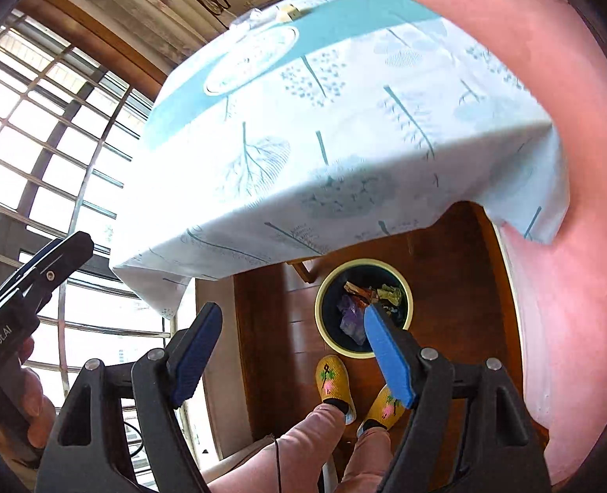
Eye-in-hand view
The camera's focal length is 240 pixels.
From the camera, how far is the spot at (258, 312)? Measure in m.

0.963 metres

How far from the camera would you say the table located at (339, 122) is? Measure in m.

0.200 metres

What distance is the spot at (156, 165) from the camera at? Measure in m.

0.350 metres

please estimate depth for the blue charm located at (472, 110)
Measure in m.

no blue charm visible

